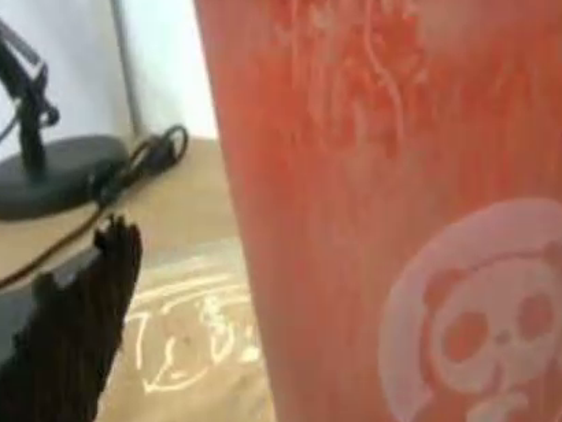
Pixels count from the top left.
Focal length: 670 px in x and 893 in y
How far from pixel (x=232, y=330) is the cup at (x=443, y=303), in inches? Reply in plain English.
distance from the cup at (x=443, y=303) to pixel (x=232, y=330) is roughly 7.9 inches
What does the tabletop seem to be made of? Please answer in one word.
Wood
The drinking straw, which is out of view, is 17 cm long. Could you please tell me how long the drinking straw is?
The drinking straw is 17 cm long.
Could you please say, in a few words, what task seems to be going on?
Handling a drink cup
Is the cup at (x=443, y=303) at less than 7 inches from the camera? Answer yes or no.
Yes
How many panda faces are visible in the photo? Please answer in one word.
One
